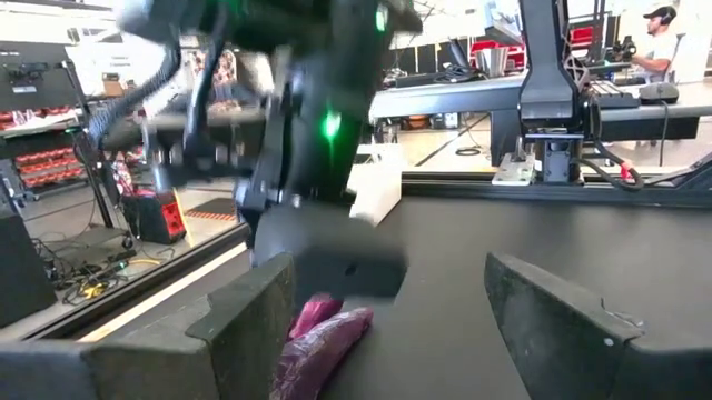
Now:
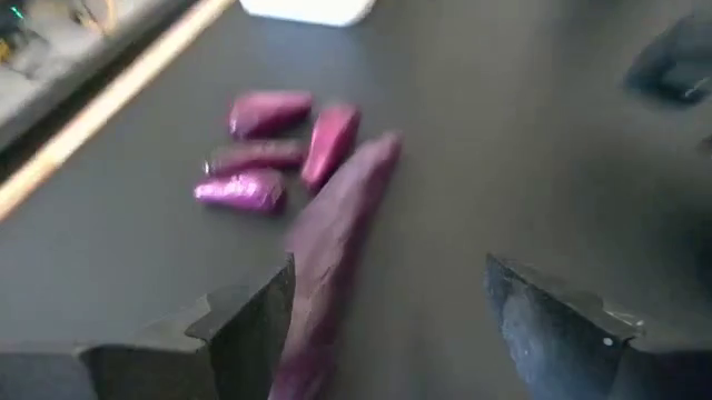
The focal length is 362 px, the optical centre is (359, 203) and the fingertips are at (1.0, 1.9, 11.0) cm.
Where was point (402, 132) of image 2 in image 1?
[372, 310]
